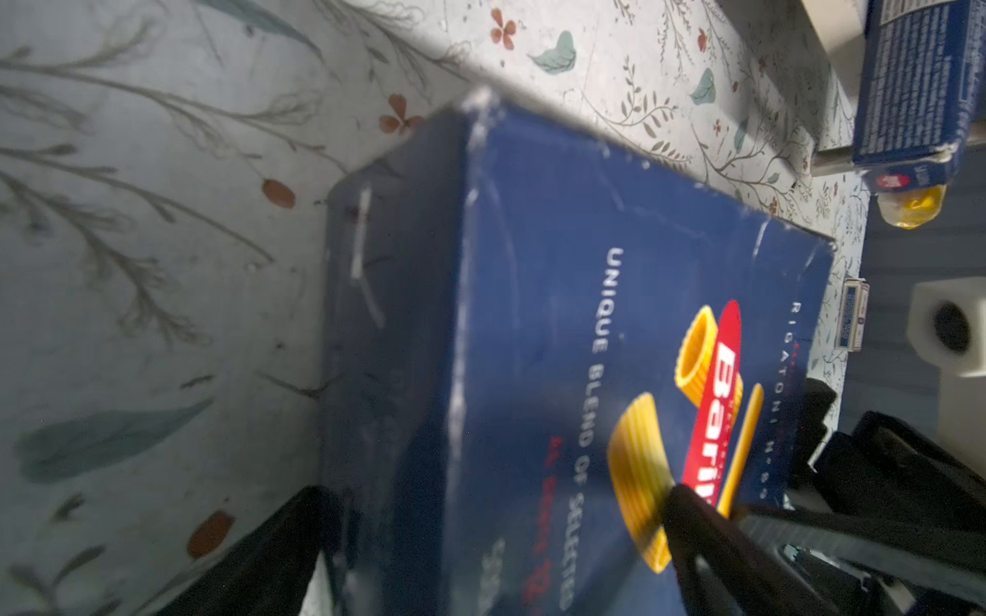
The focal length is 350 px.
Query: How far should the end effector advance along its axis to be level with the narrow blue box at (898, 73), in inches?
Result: Approximately 5.1 inches.
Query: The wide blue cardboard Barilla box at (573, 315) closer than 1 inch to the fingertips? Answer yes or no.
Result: no
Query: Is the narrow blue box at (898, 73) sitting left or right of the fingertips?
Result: Should be right.
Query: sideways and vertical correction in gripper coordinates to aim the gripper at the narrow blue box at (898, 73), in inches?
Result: Move 7.6 inches to the right and 4.2 inches up.
